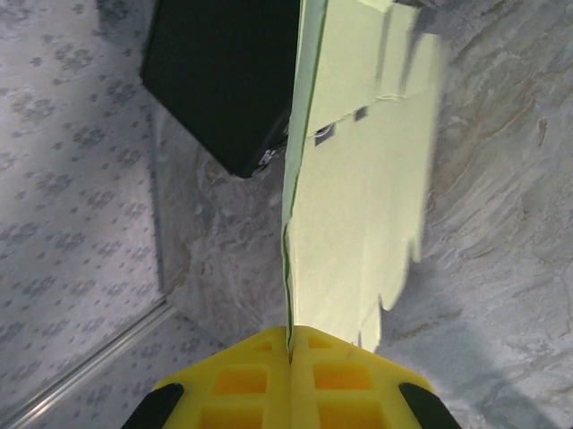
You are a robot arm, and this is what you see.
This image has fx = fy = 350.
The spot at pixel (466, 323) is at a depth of 42.7 cm.
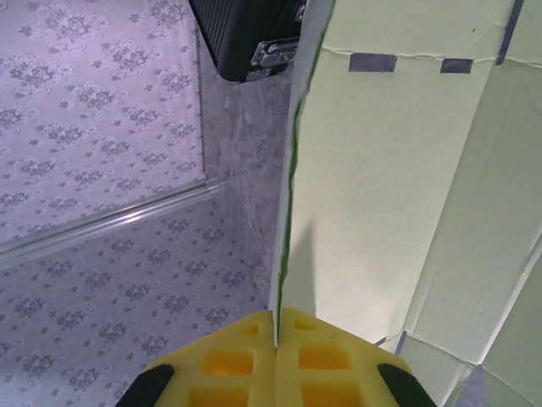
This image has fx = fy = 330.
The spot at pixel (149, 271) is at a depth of 71.8 cm.
